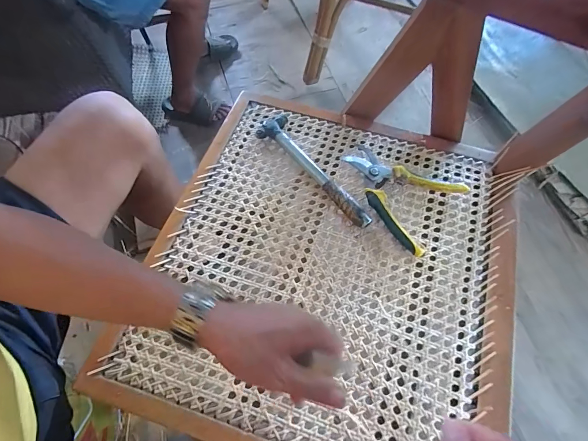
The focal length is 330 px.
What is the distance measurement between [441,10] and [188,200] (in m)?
0.40

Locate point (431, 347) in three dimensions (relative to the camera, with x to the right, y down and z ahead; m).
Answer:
(0.168, 0.154, 0.398)

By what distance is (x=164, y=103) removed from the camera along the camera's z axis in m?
1.16

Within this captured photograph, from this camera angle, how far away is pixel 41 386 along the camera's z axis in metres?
0.35

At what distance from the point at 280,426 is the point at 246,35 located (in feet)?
4.53

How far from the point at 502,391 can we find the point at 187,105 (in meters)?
1.11

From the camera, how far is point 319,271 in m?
0.44

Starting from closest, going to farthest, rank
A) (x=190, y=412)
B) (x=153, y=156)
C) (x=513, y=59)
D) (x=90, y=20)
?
(x=190, y=412) → (x=153, y=156) → (x=90, y=20) → (x=513, y=59)

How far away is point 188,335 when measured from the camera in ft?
0.87

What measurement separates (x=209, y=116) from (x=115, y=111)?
0.65 meters

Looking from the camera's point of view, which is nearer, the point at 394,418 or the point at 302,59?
the point at 394,418

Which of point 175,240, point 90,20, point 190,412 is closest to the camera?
point 190,412

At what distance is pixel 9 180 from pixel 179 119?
0.79 m

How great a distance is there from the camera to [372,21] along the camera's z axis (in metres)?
1.31

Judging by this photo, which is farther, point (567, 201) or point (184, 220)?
point (567, 201)

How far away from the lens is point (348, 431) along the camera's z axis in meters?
0.36

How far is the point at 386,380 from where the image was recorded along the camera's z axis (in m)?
0.38

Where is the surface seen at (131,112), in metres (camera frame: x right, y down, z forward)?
(-0.250, -0.166, 0.502)

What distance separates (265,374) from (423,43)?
0.43m

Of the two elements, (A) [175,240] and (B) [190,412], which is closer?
(B) [190,412]

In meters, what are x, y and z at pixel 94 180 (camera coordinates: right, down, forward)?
(-0.290, -0.058, 0.477)

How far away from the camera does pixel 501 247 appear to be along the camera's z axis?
453 mm

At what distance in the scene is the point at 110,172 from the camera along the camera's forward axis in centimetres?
48.4
